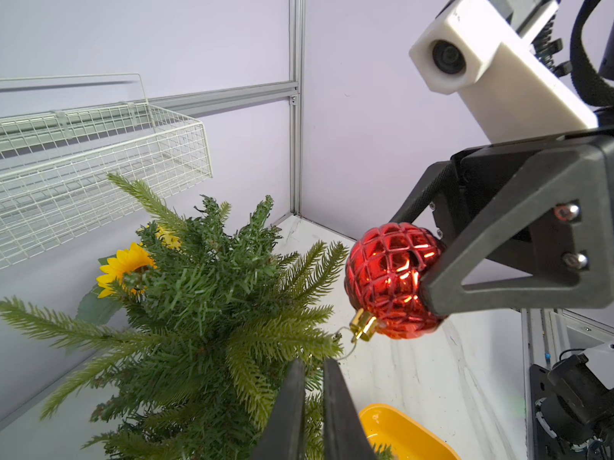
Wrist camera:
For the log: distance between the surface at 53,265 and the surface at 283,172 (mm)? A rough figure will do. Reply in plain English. About 597 mm, straight-line.
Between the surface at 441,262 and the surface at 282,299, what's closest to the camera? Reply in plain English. the surface at 441,262
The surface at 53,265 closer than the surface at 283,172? Yep.
